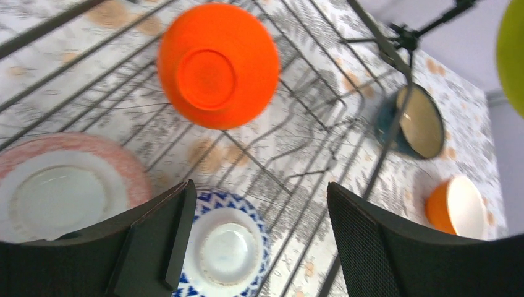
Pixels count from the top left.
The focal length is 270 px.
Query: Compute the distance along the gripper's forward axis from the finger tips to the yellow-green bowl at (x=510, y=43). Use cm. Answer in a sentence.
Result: It's 8.0 centimeters.
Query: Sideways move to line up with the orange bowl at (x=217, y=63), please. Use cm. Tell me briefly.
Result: Something like 3.2 centimeters to the left.
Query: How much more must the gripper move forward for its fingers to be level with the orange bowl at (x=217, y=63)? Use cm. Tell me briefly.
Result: 9.6 centimeters.
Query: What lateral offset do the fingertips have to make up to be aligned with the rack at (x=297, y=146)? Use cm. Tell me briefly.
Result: Around 4.8 centimeters to the right.
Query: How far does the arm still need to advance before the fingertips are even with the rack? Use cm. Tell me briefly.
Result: Close to 15.5 centimeters.
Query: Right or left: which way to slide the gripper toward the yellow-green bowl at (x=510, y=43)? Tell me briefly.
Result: Right, I think.
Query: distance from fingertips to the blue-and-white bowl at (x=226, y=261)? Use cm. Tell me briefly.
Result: 8.7 centimeters away.
